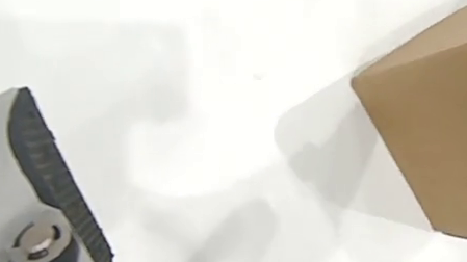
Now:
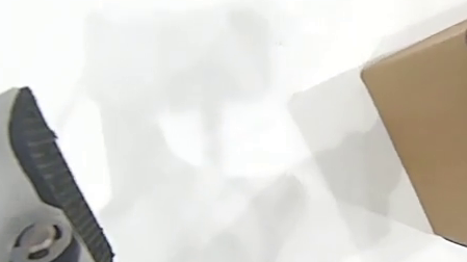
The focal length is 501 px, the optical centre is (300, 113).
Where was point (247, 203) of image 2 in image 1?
[240, 219]
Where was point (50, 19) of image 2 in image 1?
[16, 42]
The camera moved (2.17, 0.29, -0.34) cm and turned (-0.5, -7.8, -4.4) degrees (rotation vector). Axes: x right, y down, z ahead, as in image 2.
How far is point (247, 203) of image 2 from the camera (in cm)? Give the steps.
In image 1: (240, 219)
Lens distortion: small
With the camera's turn undone = (240, 219) rotated by (0.5, 7.8, 4.4) degrees = (301, 211)
Disparity in x = 301 - 247 = 54 px
Pixels from centre = 301 - 300 = 1 px
Depth = (focal length · move right - pixels from centre · move ahead) / disparity = (501 · 2.17 - 1 · (-0.34)) / 54 = (1087.17 - (-0.34)) / 54 = 1087.51 / 54 = 20.1 cm
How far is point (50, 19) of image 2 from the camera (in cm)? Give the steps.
In image 1: (16, 42)
Lens distortion: too large to triangulate
Estimated depth ≈ 18.5 cm
